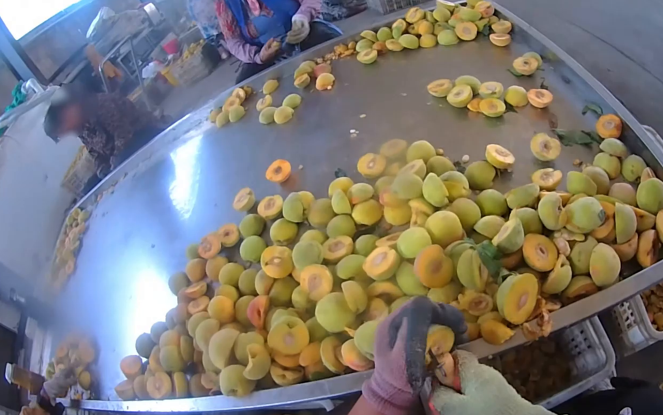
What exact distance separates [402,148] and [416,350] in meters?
0.470

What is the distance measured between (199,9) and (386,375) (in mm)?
3243

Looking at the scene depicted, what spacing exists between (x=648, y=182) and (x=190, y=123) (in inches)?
54.65

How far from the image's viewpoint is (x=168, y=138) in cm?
122.3

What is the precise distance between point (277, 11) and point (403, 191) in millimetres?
1127

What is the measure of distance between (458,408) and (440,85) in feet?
2.218

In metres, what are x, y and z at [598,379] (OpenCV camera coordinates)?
(0.440, 0.284, 0.356)

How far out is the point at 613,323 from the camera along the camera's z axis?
49.5cm

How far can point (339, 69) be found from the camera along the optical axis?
3.301 feet

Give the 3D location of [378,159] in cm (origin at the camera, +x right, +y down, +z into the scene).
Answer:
(9.2, -9.6, 65.1)

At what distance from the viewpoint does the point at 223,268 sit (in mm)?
652

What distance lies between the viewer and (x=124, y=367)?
1.945ft

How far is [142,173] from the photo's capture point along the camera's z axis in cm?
128.2

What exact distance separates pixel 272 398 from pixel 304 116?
2.364 ft

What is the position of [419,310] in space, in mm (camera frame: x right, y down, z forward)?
(78, 92, 276)

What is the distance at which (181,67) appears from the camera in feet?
9.541

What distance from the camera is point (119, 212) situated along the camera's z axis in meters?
1.193

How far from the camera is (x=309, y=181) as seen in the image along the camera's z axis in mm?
732
